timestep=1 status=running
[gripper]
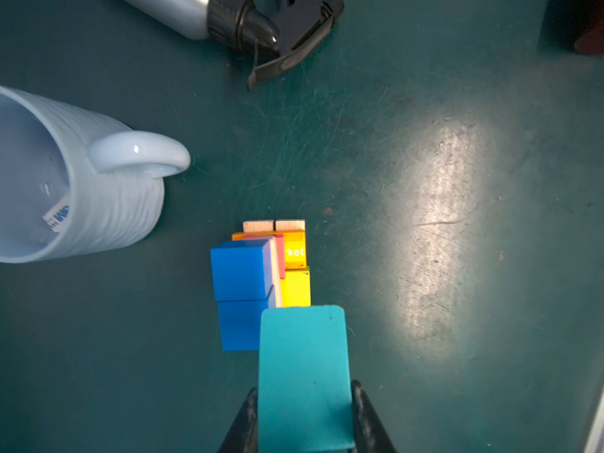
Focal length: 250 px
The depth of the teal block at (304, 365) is 8 centimeters.
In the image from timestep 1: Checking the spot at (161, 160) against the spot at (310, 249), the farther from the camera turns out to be the spot at (310, 249).
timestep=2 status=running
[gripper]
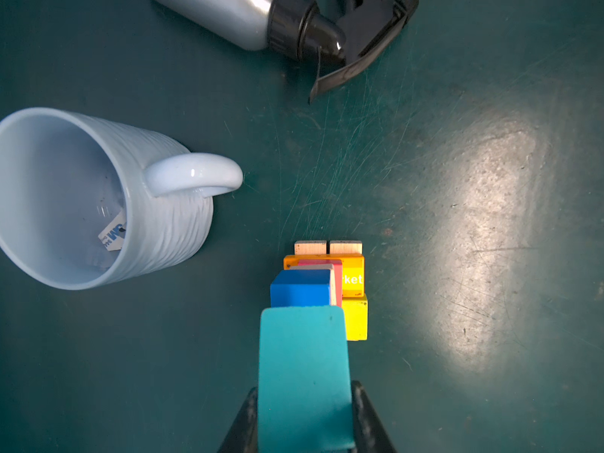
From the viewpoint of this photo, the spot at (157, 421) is 25 centimeters away.
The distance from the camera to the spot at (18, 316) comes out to 25 centimeters.
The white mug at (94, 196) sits 18 centimeters from the camera.
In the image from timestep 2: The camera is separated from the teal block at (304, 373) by 8 centimeters.
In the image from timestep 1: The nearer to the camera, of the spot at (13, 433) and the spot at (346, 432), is the spot at (346, 432).
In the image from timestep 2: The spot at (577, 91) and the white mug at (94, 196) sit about 33 centimeters from each other.
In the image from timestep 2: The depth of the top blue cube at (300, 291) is 12 centimeters.
